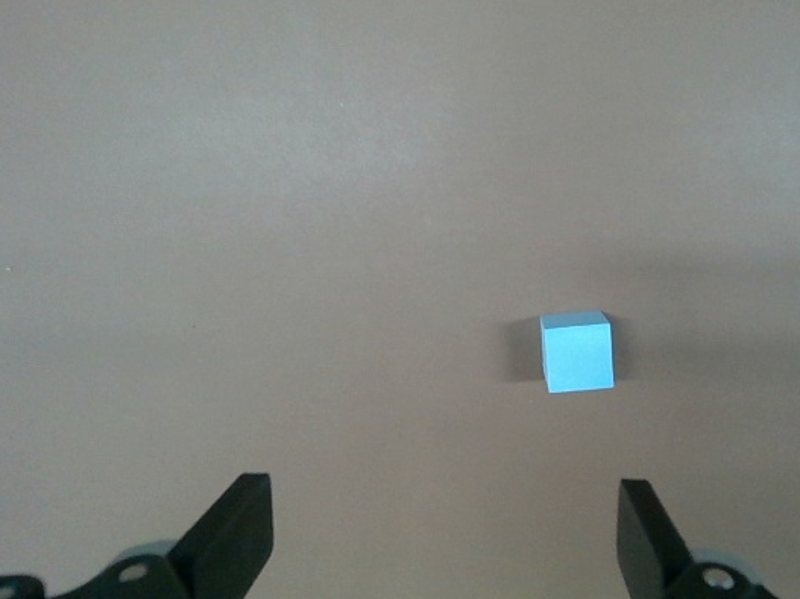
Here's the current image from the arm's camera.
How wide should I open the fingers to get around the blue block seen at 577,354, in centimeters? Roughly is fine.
7 centimeters
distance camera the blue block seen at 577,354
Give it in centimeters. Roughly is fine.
54 centimeters
